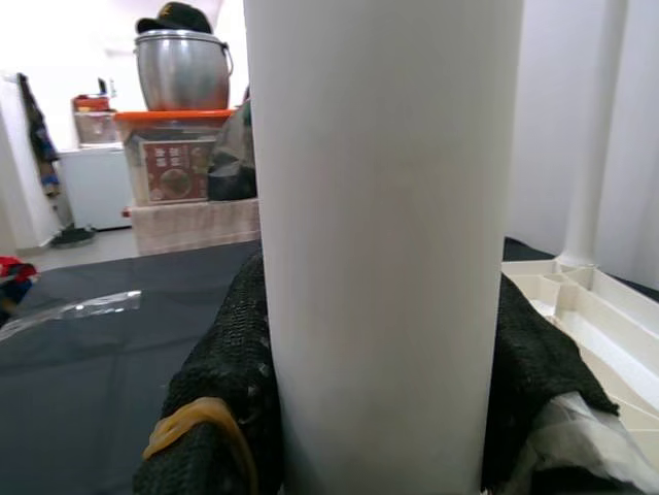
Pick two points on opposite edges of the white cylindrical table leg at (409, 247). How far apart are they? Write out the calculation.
Real size ≈ 3.4 cm
Edge pixels: (264, 247), (501, 247)
Apparent size = 501 − 264 = 237 px
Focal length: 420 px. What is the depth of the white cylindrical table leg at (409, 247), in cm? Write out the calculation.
Depth = focal length × real size ÷ apparent size = 420 × 3.4 ÷ 237 = 6.0 cm
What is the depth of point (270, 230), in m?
0.059
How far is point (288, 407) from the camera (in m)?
0.060
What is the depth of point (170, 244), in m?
1.190
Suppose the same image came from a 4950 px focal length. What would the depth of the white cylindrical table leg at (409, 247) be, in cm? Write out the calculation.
Depth = focal length × real size ÷ apparent size = 4950 × 3.4 ÷ 237 = 71.0 cm
